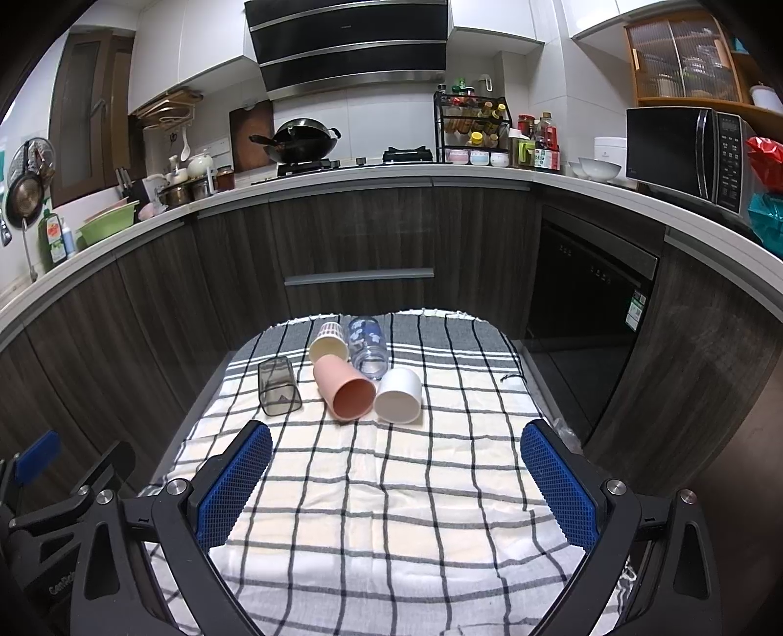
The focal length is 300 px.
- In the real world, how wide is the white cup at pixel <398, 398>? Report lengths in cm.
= 6.2
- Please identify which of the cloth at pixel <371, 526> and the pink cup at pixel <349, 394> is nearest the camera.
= cloth
